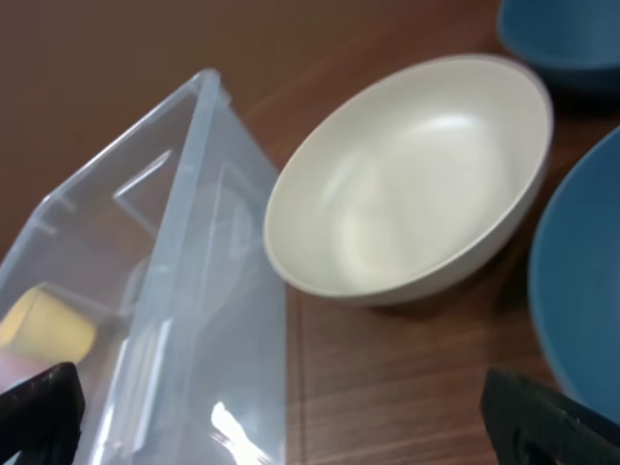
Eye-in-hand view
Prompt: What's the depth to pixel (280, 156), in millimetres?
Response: Depth: 485 millimetres.

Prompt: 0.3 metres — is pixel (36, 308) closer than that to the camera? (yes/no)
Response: No

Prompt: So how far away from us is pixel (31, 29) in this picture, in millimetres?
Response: Looks like 554 millimetres.

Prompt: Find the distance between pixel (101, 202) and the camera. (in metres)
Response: Close to 0.443 metres.

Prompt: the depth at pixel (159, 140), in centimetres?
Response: It's 39.9 centimetres away.

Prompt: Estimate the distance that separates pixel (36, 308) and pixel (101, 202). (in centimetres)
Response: Around 12.4 centimetres, point to point.

